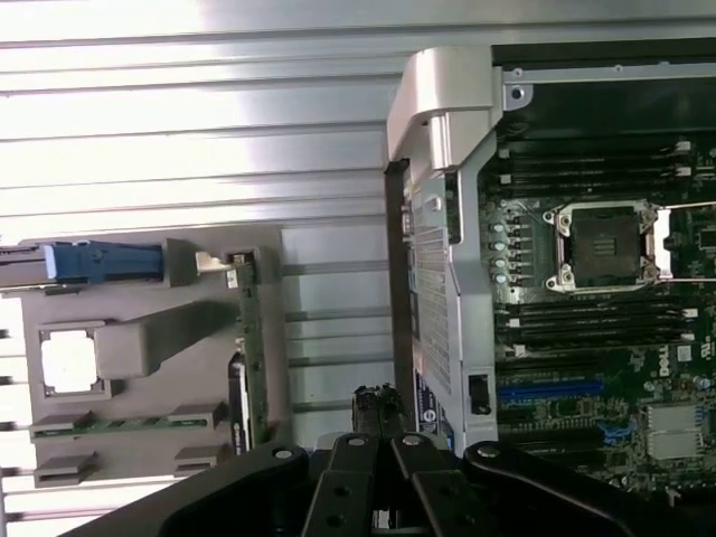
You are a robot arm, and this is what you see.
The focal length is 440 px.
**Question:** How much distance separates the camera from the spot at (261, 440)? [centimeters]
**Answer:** 31.4

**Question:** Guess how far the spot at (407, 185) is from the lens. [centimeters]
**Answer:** 34.0

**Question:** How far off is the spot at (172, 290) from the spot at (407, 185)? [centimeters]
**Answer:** 21.3

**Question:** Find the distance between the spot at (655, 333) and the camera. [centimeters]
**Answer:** 36.7

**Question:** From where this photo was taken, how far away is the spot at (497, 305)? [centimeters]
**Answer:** 36.5

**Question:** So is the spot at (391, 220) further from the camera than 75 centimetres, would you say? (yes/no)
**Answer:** no

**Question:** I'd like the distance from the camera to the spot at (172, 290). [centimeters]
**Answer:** 36.9

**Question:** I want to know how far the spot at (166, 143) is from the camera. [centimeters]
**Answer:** 37.1

